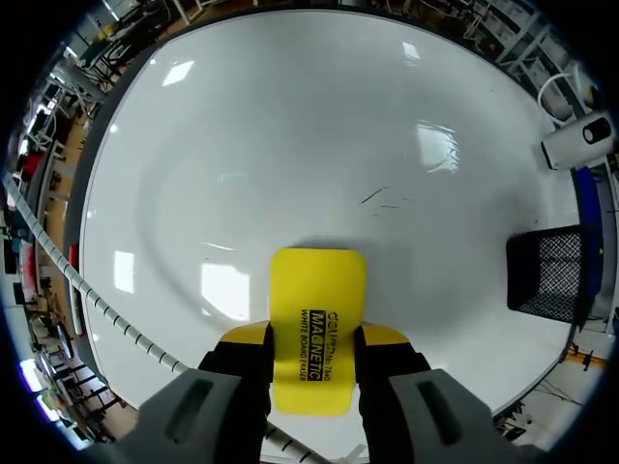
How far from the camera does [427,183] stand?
132 mm

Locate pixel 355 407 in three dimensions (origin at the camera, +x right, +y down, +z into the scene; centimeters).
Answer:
(3.2, 13.6, 11.7)

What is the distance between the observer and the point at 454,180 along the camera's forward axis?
0.13m

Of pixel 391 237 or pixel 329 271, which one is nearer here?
pixel 329 271

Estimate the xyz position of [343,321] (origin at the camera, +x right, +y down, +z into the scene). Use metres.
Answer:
(0.014, 0.042, 0.094)

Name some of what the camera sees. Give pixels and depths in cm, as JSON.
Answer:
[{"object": "whiteboard", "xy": [291, 145], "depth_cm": 13.5}, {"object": "eraser", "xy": [315, 324], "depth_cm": 9.3}]

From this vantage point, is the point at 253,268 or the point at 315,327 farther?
the point at 253,268

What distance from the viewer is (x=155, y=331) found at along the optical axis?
0.12 meters

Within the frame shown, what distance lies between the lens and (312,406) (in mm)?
87

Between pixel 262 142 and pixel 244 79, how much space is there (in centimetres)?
8.5

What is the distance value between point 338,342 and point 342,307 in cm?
1.9

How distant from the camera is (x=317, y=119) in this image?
13.7 cm

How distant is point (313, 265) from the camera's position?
0.10 meters

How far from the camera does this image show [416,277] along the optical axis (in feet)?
0.41

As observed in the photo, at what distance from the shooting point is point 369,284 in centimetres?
12.6

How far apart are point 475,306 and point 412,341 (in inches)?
2.57

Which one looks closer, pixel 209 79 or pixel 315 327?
pixel 315 327

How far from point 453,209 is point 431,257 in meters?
0.04
